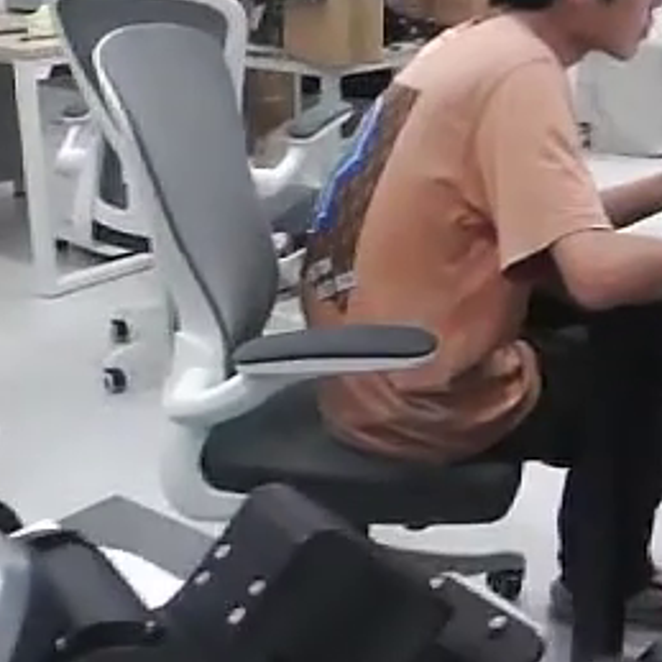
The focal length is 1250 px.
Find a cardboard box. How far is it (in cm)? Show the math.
Pixel: (336, 24)
Edges: (284, 26), (382, 26)
Apparent span = 382 - 284 = 98 px
Real span: about 27.3 cm
Distance from the camera = focal length * real span / apparent span = 1250 * 27.3 / 98 = 348.2 cm
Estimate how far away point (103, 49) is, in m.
1.63
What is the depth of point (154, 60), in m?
1.74
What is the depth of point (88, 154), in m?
2.98
